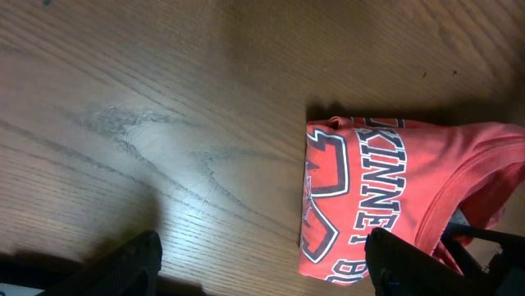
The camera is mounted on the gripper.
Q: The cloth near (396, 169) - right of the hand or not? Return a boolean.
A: true
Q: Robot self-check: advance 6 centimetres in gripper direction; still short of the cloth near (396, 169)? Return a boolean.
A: true
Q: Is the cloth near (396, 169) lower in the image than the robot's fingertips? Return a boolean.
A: false
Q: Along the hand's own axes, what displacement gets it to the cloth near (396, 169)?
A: right: 12.1 centimetres / down: 5.2 centimetres / forward: 13.9 centimetres
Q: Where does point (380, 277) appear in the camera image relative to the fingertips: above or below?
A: below
